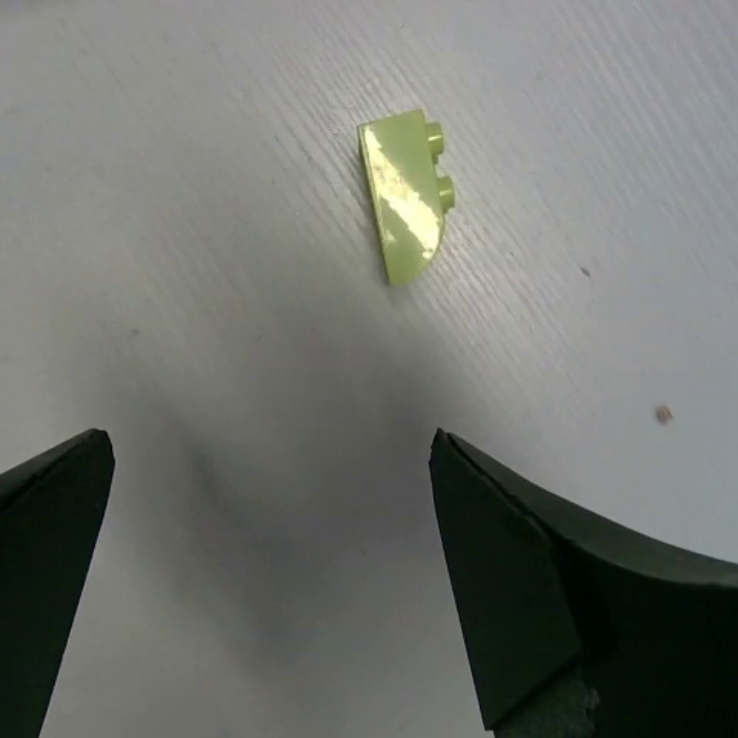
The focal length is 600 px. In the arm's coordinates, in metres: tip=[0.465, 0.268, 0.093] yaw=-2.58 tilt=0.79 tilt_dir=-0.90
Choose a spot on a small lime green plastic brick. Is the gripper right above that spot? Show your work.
Small lime green plastic brick: pixel (403, 145)
Spot straight below the gripper: (300, 405)
Error right in the picture ≈ 0.033 m
Error up in the picture ≈ 0.081 m
Picture right, in the arm's axes = (cos(yaw), sin(yaw)) = (cos(-2.58), sin(-2.58)) = (-0.846, -0.533)
Picture up, in the arm's axes = (-sin(yaw), cos(yaw)) = (0.533, -0.846)
Move = error right × picture right + error up × picture up = 0.033 × (-0.846, -0.533) + 0.081 × (0.533, -0.846) = (0.015, -0.086) m
Goal = tip + move = (0.465, 0.268) + (0.015, -0.086) = (0.480, 0.182) m
Distance to move = √(0.015² + (-0.086)²) = 0.087 m
Lined up (within 0.02 m)? 0.087 ≥ 0.02, so no
